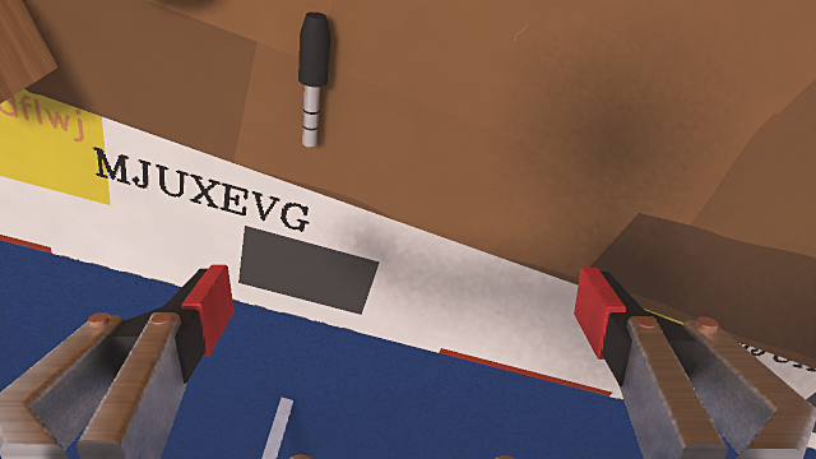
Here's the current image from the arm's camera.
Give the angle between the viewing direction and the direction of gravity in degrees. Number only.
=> 39
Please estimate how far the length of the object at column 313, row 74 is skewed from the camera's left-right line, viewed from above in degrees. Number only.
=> 81
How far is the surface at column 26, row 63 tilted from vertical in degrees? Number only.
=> 0
